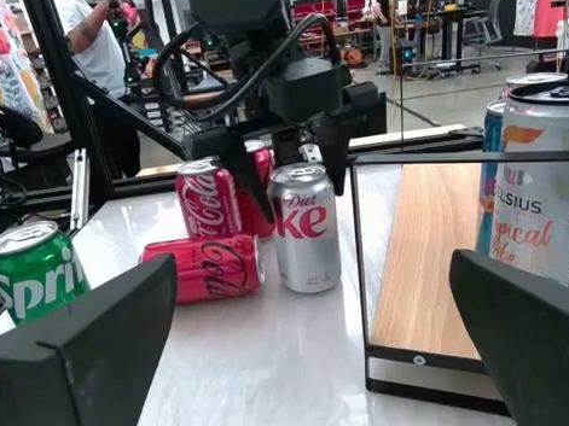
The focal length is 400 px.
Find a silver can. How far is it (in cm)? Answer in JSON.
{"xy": [300, 191], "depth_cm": 35.3}
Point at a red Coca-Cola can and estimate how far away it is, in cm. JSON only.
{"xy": [203, 180], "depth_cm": 42.2}
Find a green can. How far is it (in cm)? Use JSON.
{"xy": [34, 268], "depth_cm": 31.4}
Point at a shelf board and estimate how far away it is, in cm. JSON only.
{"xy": [418, 324], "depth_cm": 28.3}
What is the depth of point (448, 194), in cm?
46.5
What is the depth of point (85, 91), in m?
0.677
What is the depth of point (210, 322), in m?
0.388
